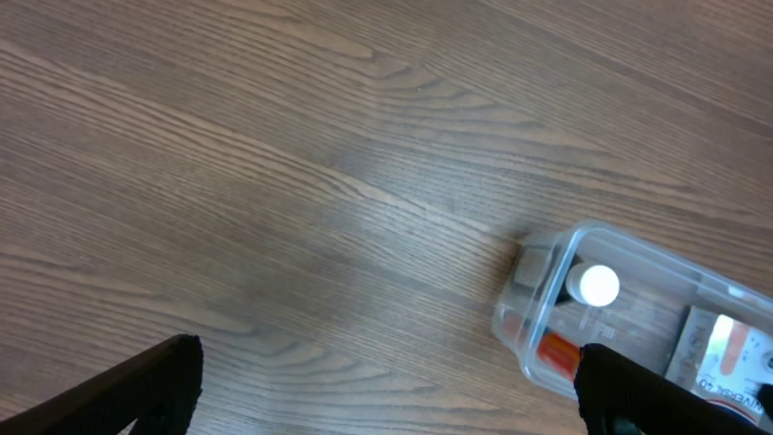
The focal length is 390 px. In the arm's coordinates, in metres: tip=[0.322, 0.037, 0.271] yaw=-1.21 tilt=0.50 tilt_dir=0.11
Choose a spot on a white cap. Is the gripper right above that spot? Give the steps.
White cap: pixel (592, 278)
Spot straight below the gripper: (346, 261)
Offset right in the image ≈ 0.169 m
Offset up in the image ≈ -0.002 m
Image right, in the arm's axes = (cos(yaw), sin(yaw)) = (cos(-1.21), sin(-1.21)) = (0.353, -0.936)
Image up, in the arm's axes = (-sin(yaw), cos(yaw)) = (0.936, 0.353)
Move = offset right * image right + offset up * image up = 0.169 * (0.353, -0.936) + (-0.002) * (0.936, 0.353) = (0.058, -0.159) m
Goal = tip + move = (0.322, 0.037) + (0.058, -0.159) = (0.380, -0.122) m
Length of the move = sqrt(0.058^2 + (-0.159)^2) = 0.169 m
Lined up (within 0.02 m)? 0.169 >= 0.02, so no
